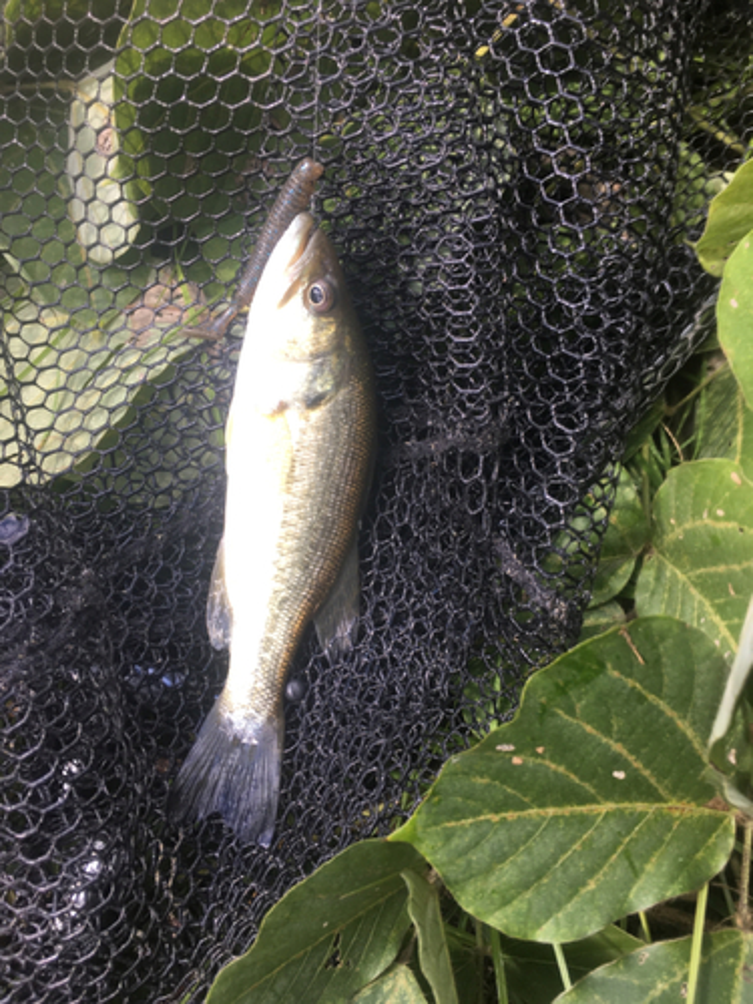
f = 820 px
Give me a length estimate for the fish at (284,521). roughly 25.9 cm
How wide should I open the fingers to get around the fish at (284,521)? roughly 5.5 cm
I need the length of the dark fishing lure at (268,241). roughly 8.1 cm
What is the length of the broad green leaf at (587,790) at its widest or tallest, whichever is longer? roughly 11.9 cm
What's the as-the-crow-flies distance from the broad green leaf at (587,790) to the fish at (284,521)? roughly 16.0 cm
